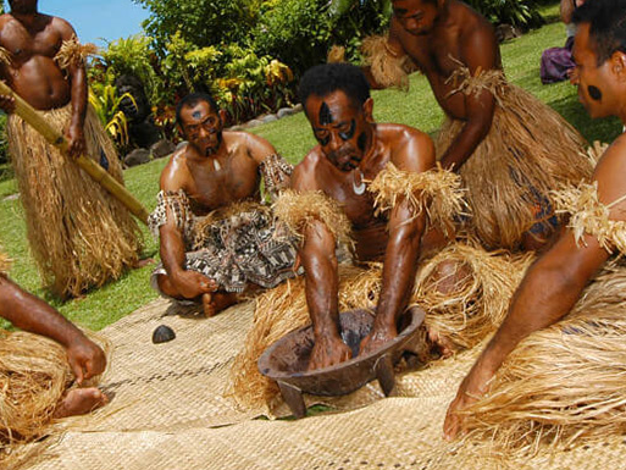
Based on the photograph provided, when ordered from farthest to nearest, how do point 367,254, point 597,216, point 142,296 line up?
1. point 142,296
2. point 367,254
3. point 597,216

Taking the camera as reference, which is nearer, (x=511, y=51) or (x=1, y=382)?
(x=1, y=382)

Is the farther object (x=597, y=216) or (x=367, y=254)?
(x=367, y=254)

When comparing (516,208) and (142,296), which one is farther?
(142,296)

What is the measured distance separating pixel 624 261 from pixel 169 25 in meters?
10.8

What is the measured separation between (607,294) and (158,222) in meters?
2.43

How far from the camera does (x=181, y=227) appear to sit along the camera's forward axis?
417 cm

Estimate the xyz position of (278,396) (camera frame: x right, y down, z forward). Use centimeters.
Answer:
(-12, 56, 290)

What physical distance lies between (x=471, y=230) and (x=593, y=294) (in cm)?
123

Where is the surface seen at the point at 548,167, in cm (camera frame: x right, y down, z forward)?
(103, -29, 359)

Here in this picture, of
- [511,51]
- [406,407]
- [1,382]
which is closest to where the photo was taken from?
[406,407]

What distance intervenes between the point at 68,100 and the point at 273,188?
1.74 meters

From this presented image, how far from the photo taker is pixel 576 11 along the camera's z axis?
2.17m

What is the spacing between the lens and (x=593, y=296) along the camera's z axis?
7.86 feet

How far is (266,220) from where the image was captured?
4.25 metres

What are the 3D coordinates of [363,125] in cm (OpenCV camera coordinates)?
(19, -41, 306)

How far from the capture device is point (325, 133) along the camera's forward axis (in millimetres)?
3027

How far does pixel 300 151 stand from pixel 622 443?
6239 mm

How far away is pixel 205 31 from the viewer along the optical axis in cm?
1258

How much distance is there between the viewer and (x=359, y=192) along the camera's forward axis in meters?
3.27

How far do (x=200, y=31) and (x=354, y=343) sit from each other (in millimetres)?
10310

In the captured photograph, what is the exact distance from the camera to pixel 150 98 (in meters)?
11.8

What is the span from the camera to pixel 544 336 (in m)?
2.06
